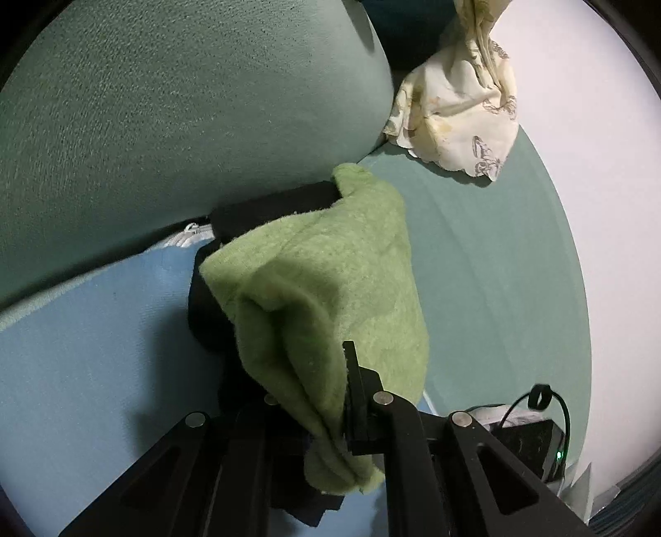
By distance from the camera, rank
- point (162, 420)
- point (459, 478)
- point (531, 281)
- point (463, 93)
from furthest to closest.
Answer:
point (531, 281), point (463, 93), point (162, 420), point (459, 478)

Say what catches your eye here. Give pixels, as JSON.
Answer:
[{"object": "fuzzy green towel", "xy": [331, 289]}]

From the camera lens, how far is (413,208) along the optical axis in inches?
12.39

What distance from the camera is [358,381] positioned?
87mm

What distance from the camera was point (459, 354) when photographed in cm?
35.2

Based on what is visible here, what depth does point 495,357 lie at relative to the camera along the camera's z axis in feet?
1.11

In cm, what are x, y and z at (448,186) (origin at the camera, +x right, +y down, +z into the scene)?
(16.1, -12.3, 29.4)

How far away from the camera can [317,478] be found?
0.263ft

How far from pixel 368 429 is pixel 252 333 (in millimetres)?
48

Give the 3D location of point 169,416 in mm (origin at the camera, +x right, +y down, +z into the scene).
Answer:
(-90, 79, 113)

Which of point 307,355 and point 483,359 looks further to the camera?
point 483,359

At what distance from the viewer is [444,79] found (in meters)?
0.22

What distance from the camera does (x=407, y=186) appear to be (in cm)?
30.9

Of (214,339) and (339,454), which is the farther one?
(214,339)

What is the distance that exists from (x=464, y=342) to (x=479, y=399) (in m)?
0.13

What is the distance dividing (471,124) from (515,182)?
0.11m

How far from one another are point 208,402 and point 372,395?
0.11 metres

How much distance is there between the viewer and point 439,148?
254 millimetres
